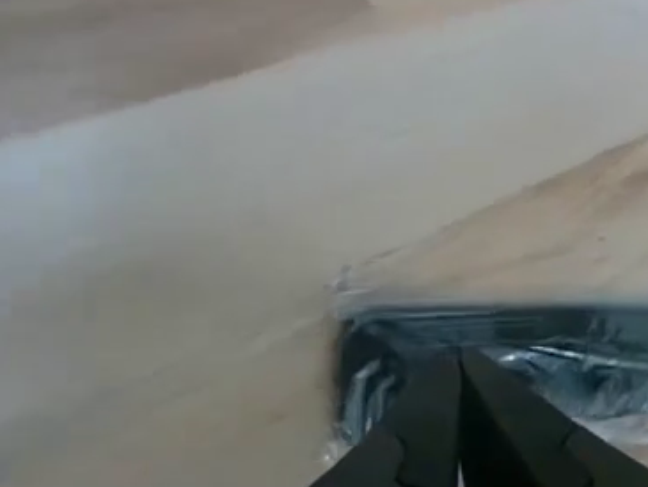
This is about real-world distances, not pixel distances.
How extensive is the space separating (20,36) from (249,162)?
42 mm

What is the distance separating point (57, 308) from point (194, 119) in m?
0.042

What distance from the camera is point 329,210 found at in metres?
0.122

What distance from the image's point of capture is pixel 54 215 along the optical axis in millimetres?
107

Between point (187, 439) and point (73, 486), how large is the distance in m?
0.020

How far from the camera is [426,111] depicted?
0.429ft

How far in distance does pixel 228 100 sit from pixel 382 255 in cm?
4.4

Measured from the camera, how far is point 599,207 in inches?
5.73

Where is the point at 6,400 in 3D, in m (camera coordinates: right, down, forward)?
(-0.053, 0.027, 0.104)

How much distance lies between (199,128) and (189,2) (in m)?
0.024

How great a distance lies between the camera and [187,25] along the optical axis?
0.116m

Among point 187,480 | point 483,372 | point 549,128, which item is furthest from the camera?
point 549,128

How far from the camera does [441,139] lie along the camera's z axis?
0.132 metres

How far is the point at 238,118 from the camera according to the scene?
0.118 metres

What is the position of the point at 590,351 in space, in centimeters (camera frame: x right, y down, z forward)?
(7.0, 2.8, 14.2)

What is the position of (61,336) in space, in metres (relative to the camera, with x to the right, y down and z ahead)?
(-0.045, 0.016, 0.106)

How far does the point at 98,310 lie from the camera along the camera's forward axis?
0.109 metres

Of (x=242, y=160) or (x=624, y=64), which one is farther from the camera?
(x=624, y=64)

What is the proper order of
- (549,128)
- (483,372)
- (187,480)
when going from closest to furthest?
(483,372)
(187,480)
(549,128)

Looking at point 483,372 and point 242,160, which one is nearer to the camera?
point 483,372

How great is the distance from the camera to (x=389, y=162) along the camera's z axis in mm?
127

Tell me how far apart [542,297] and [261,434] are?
0.245ft

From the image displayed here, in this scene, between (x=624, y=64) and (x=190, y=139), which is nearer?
(x=190, y=139)
